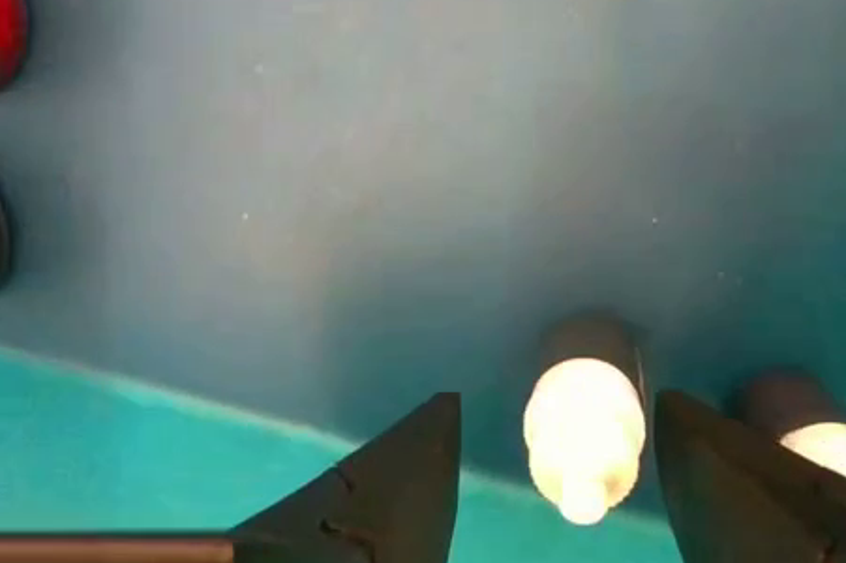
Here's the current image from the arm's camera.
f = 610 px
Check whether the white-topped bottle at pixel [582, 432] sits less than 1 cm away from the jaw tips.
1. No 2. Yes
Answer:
1
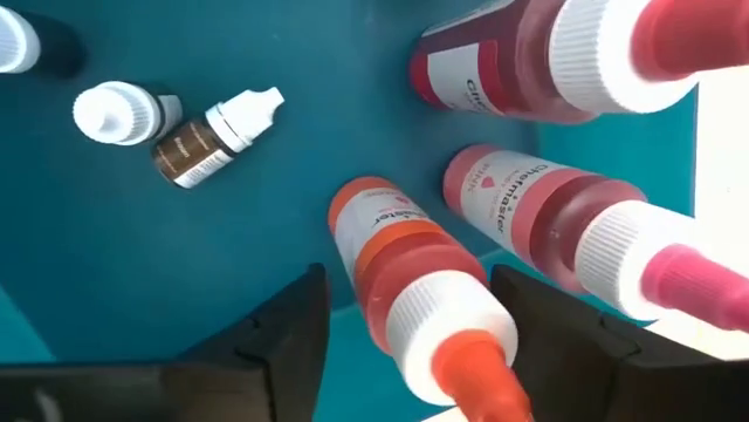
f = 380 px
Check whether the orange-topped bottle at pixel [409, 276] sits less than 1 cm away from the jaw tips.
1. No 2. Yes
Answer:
1
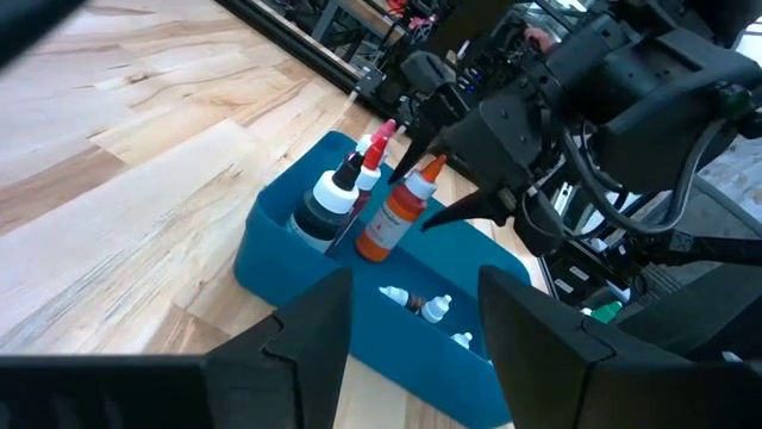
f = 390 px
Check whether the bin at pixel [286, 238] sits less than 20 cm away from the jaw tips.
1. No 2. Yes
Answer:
2
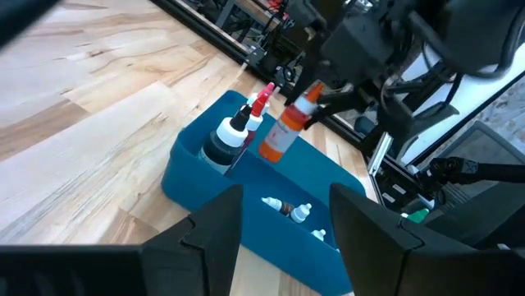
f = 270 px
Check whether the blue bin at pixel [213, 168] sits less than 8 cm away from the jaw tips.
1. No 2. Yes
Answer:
1
